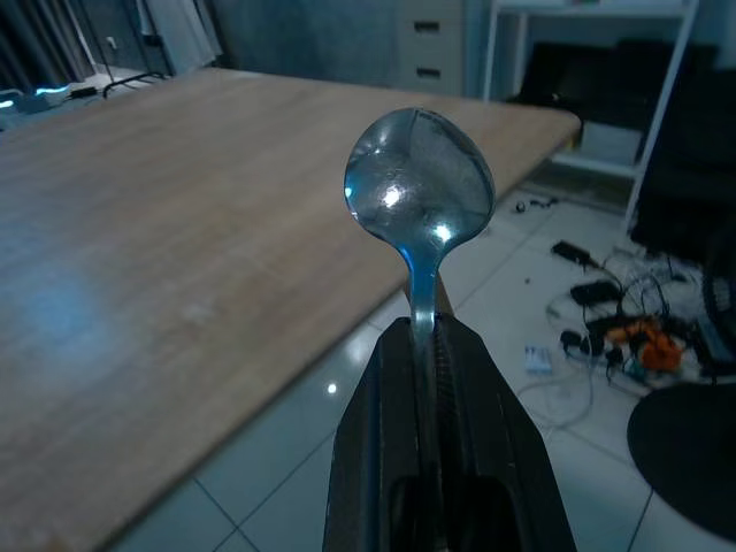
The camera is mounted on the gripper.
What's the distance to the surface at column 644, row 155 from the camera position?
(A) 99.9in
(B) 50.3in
(B)
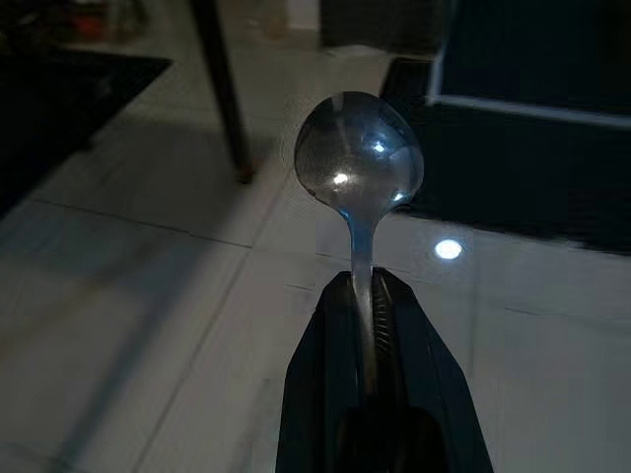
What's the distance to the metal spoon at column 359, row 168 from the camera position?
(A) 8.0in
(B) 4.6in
(B)
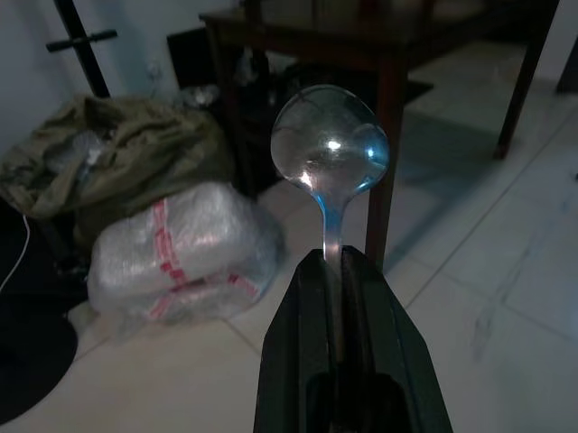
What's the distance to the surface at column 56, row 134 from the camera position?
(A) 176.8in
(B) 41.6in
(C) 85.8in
(B)
